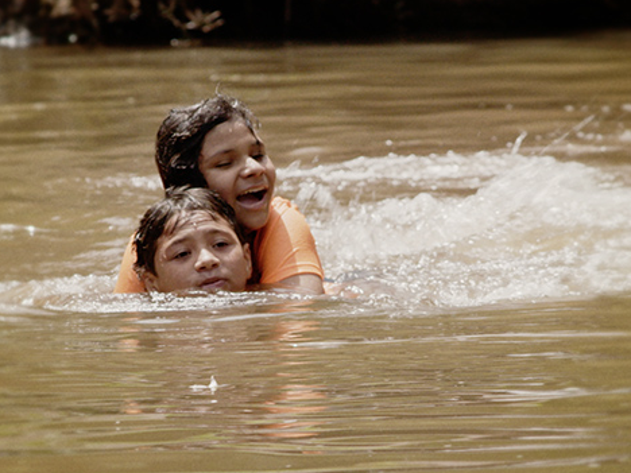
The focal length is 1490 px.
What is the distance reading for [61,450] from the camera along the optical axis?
302 cm

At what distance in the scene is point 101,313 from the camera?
524 cm

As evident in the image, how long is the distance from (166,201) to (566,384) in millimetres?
2529

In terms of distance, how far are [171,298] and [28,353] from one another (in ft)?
3.79

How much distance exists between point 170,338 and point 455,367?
113cm

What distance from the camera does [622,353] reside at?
3.82m

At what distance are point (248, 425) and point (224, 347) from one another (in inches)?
45.8

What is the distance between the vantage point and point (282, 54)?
12.6m

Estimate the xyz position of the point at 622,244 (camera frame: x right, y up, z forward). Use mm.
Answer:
(1278, -34, 6195)

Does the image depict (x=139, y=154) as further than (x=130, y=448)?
Yes

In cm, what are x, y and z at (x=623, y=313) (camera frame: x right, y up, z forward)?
(93, -23, 450)

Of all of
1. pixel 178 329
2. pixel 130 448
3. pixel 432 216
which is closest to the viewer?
pixel 130 448

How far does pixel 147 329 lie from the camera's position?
189 inches

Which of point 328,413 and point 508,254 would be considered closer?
point 328,413

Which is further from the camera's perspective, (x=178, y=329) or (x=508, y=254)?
(x=508, y=254)

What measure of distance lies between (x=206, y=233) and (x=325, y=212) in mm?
1846

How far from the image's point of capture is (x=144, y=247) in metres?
5.62

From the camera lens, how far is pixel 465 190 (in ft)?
24.1

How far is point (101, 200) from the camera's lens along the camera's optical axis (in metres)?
7.48

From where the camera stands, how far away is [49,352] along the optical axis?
434cm

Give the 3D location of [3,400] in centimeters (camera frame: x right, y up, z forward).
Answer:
(-75, -40, 358)

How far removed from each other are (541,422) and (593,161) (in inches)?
191

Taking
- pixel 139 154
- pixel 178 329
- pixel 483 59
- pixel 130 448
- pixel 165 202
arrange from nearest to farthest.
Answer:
pixel 130 448
pixel 178 329
pixel 165 202
pixel 139 154
pixel 483 59
